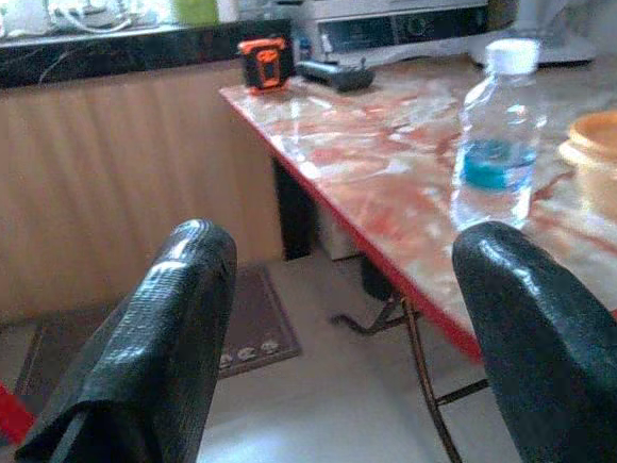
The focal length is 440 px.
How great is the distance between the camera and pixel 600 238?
319 millimetres

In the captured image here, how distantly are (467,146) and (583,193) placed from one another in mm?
116

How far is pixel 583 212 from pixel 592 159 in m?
0.06

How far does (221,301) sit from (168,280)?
0.02 meters

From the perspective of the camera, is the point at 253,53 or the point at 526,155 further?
the point at 253,53

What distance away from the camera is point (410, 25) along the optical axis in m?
1.16

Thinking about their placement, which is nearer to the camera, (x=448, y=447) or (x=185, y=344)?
(x=185, y=344)

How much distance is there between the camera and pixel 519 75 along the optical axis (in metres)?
0.29

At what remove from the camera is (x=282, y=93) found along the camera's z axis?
2.700 feet

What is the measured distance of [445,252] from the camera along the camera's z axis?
1.043ft

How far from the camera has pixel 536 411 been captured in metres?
0.07

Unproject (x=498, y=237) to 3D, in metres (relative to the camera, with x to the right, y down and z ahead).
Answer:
(0.041, 0.001, 0.092)

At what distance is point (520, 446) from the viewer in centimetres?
7.4

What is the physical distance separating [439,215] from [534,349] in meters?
0.31

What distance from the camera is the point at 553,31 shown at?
3.010ft

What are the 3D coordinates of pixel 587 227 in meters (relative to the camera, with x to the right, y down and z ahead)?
(0.222, -0.003, 0.335)

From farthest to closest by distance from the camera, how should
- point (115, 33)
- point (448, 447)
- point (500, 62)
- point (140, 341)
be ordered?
point (115, 33)
point (448, 447)
point (500, 62)
point (140, 341)
